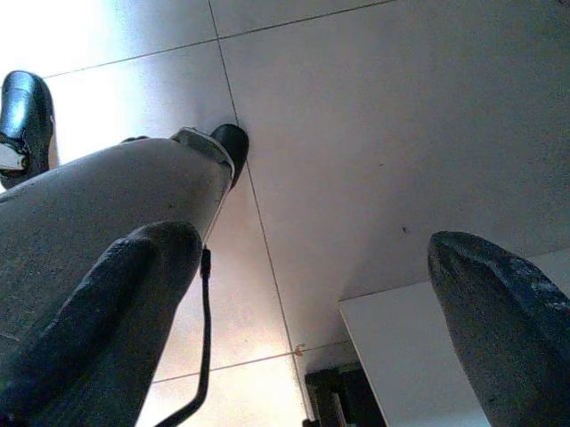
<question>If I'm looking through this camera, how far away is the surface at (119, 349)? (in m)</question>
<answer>0.065 m</answer>
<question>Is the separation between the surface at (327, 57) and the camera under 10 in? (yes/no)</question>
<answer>no</answer>
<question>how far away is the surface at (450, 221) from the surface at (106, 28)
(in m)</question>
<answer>0.655 m</answer>
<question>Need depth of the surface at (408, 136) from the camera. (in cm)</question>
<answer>61.2 cm</answer>
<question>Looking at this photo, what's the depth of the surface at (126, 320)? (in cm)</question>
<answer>6.5 cm</answer>
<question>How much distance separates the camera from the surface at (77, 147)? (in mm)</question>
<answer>589 mm</answer>
